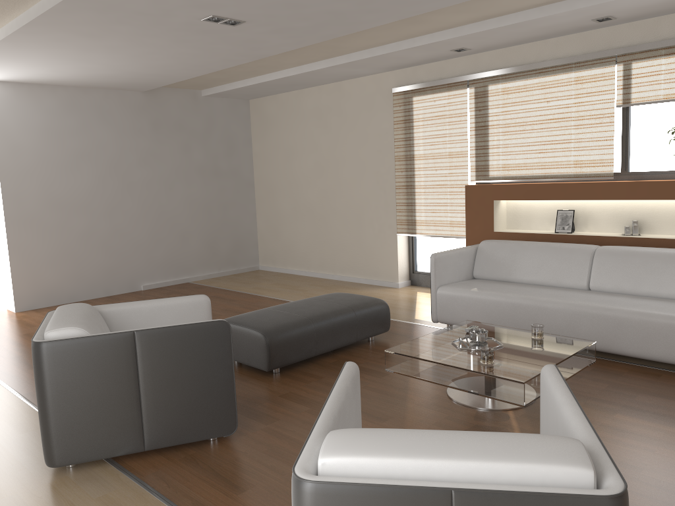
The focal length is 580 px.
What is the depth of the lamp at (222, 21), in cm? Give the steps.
Edges: (204, 17), (241, 24)
Physical size ≈ 27.0 cm
Size in the image = sqrt((241 - 204)^2 + (24 - 17)^2) = 38 px
Depth = focal length * physical size / size in the image = 580 * 27.0 / 38 = 412.1 cm
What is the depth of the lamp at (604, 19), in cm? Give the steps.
Edges: (593, 21), (614, 17)
Physical size ≈ 16.8 cm
Size in the image = sqrt((614 - 593)^2 + (21 - 17)^2) = 21 px
Depth = focal length * physical size / size in the image = 580 * 16.8 / 21 = 464.0 cm
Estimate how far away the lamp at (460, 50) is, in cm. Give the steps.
Edges: (452, 51), (468, 48)
Physical size ≈ 16.2 cm
Size in the image = sqrt((468 - 452)^2 + (51 - 48)^2) = 16 px
Depth = focal length * physical size / size in the image = 580 * 16.2 / 16 = 587.2 cm
